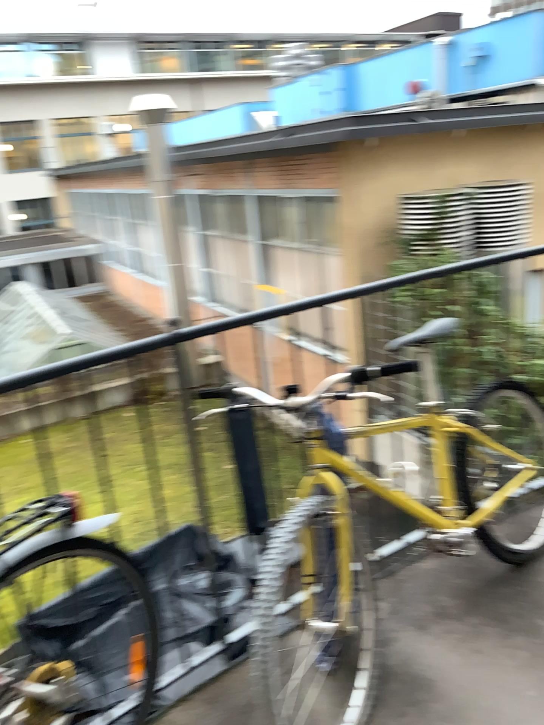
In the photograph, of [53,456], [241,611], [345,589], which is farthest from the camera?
[345,589]

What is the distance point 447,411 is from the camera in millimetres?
2016

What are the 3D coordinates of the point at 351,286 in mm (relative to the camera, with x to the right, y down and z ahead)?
(276, -235, 2066)

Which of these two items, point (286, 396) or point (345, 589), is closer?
point (286, 396)

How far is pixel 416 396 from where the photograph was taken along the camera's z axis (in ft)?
6.53

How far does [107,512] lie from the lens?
1.47 metres

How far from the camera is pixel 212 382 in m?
1.63

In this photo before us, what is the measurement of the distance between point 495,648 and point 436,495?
495 mm

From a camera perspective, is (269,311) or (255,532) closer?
(255,532)

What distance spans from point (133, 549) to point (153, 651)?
288 millimetres

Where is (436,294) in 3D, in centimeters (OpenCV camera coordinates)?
(57, -21, 207)

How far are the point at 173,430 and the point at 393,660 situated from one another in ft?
3.05

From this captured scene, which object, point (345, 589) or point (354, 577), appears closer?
point (345, 589)

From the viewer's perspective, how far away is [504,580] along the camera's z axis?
6.59 ft

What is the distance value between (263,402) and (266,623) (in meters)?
0.52

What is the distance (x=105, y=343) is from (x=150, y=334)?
13cm

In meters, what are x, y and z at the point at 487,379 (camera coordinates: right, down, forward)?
(0.77, 0.09, 2.15)

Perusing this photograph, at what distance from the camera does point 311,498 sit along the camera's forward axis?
1.56 metres

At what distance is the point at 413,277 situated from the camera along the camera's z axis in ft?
6.60

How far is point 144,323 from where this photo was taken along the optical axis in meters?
1.71

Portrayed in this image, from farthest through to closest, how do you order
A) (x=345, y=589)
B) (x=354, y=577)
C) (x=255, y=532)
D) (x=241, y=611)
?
(x=354, y=577) > (x=345, y=589) > (x=255, y=532) > (x=241, y=611)

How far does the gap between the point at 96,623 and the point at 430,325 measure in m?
1.32

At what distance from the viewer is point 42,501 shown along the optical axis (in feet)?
4.52
